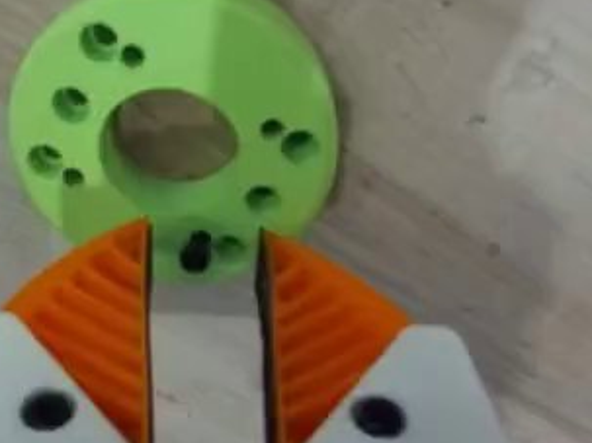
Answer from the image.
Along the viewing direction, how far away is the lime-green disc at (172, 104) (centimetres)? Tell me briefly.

It's about 20.0 cm away.

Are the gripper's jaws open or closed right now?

The jaws are open, with a clear gap between them.

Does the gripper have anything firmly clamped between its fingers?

No, nothing appears to be clamped between the fingers.

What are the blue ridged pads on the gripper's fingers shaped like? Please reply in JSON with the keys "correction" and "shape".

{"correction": "The ridged pads are orange, not blue.", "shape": "roughly triangular"}

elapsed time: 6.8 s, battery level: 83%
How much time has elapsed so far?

The elapsed time is 6.8 s.

